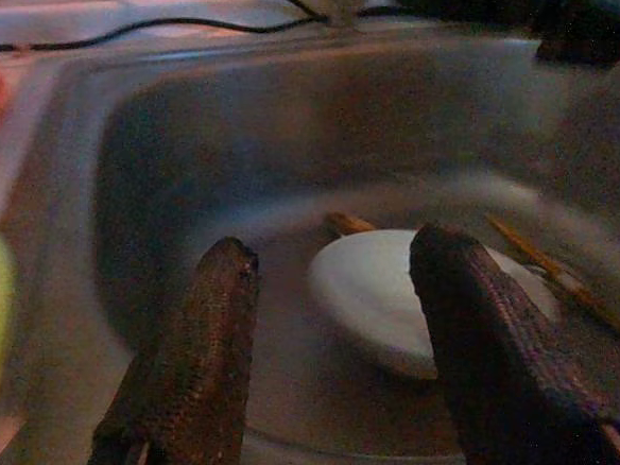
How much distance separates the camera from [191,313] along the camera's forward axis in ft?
0.229

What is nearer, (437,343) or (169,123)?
(437,343)

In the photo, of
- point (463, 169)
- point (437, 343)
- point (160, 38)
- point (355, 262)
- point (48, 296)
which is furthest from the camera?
point (463, 169)

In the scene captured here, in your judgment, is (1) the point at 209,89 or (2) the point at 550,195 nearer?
(1) the point at 209,89

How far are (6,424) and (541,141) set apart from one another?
1.703 ft

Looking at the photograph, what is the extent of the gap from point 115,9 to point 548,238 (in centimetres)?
49.5

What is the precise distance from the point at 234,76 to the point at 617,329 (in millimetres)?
405

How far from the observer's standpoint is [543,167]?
48.7 cm

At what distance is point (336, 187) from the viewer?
0.478m

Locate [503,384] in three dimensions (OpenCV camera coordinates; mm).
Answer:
(29, 23, 65)

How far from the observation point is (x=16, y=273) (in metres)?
0.158

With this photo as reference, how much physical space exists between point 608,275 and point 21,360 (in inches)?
18.85

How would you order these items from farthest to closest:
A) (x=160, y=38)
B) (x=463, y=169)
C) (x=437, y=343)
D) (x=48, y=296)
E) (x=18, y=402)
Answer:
(x=463, y=169), (x=160, y=38), (x=48, y=296), (x=18, y=402), (x=437, y=343)

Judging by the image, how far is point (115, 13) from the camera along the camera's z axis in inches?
15.93

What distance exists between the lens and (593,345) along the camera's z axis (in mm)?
378

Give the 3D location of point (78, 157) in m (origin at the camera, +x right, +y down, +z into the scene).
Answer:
(-0.129, -0.042, 0.240)

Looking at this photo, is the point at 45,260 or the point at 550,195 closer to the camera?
the point at 45,260

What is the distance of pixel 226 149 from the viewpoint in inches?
15.76

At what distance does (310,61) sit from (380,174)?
0.505ft

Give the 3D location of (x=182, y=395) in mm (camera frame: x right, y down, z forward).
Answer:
(-17, 22, 58)

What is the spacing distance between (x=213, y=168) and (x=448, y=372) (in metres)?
0.347

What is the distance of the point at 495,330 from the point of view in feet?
0.221

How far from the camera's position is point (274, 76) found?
1.294 ft
